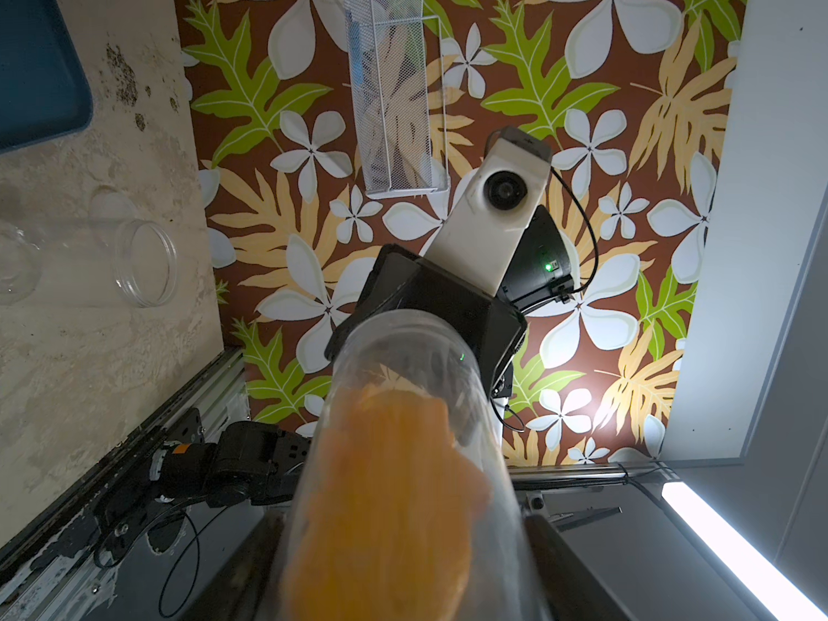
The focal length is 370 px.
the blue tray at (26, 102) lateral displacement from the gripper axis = Left: 31.2 centimetres.
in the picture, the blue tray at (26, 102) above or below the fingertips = Above.
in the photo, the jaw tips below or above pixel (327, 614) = Above.
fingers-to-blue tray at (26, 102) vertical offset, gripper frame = Up: 10.5 centimetres.
